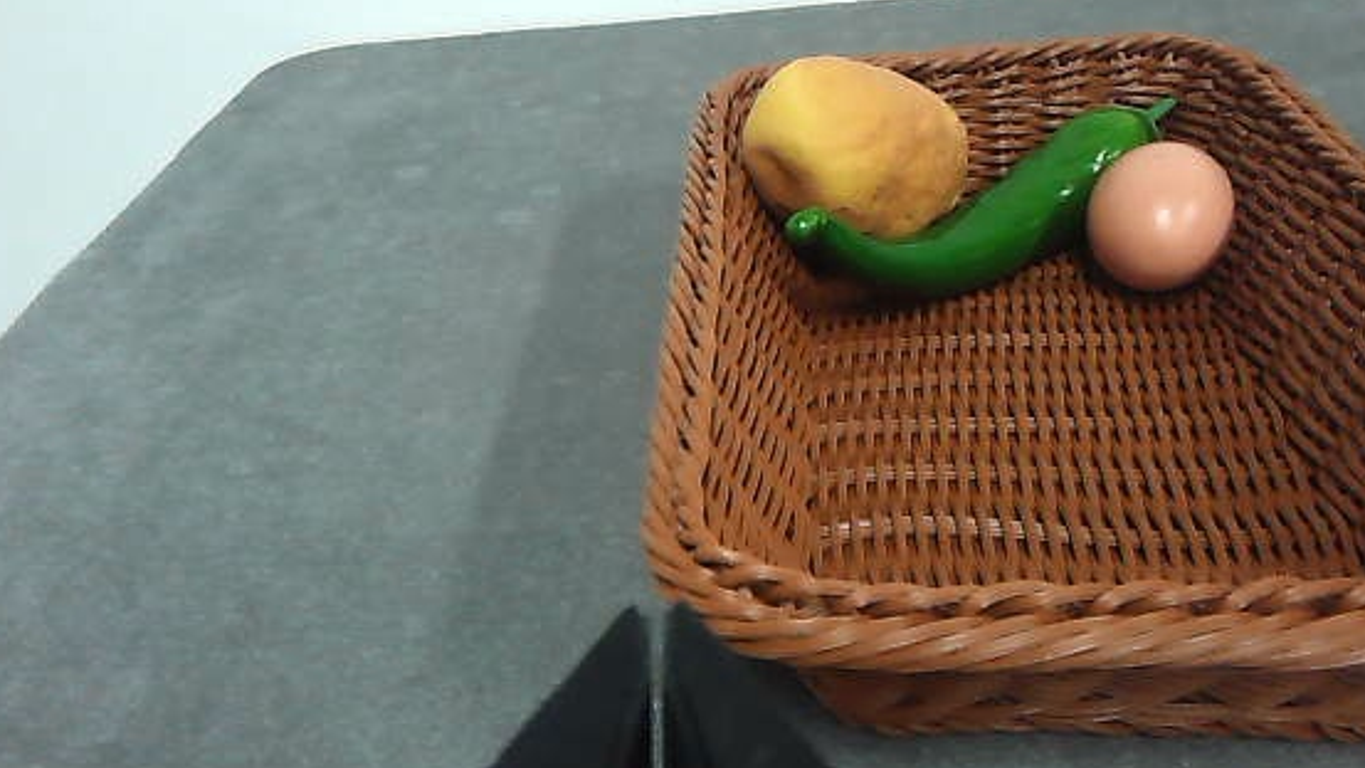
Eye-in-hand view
Query: Determine the physical width of the small pinkish egg located at 1156,216.
(1) 3.7 inches
(2) 1.8 inches
Result: (2) 1.8 inches
Query: Let me know the depth of the small pinkish egg located at 1156,216.
(1) 27.3 inches
(2) 13.6 inches
Result: (2) 13.6 inches
Query: Say which is more distant from the camera: the wicker basket located at 958,628 or the green chili pepper located at 988,221.
(1) the wicker basket
(2) the green chili pepper
Result: (2) the green chili pepper
